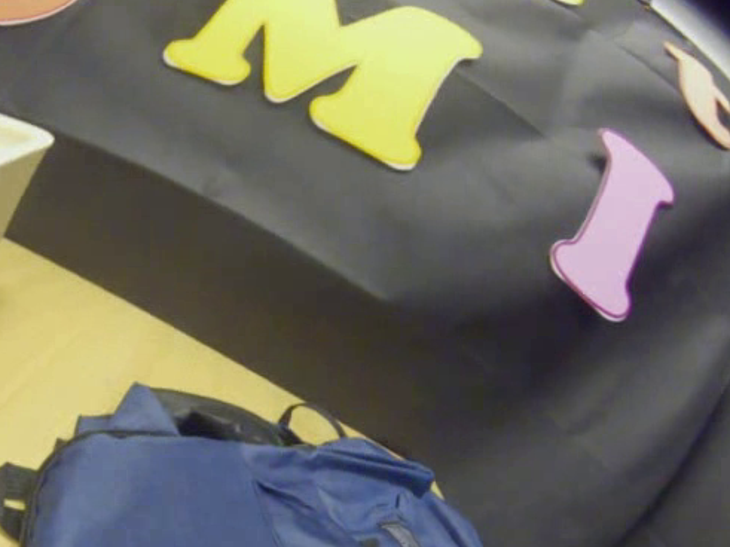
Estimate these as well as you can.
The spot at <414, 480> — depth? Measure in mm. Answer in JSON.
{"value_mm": 400}
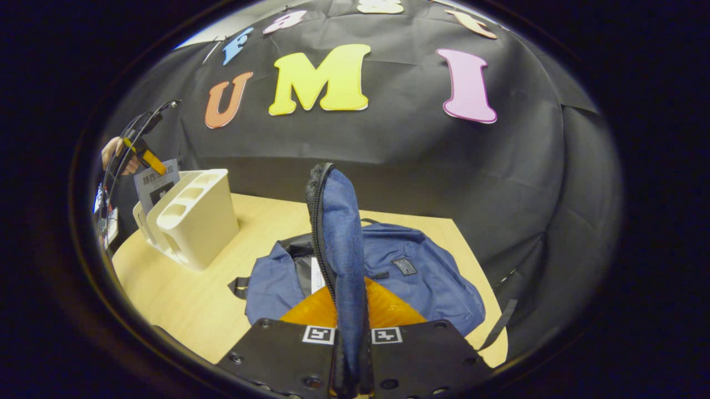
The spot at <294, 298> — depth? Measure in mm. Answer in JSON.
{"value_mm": 247}
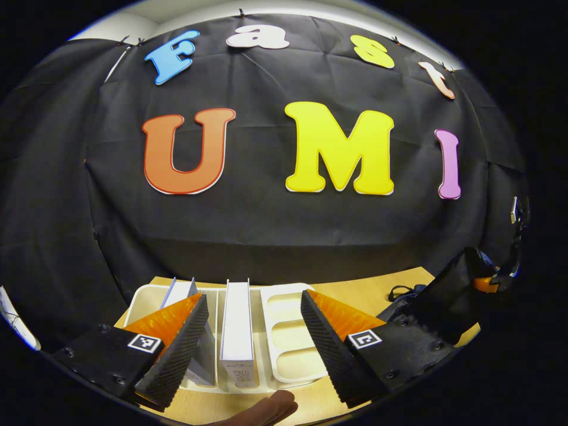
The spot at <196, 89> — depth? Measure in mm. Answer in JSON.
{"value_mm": 415}
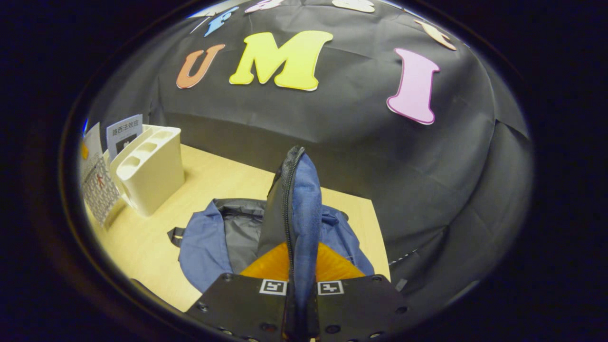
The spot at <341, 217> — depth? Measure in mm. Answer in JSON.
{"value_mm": 347}
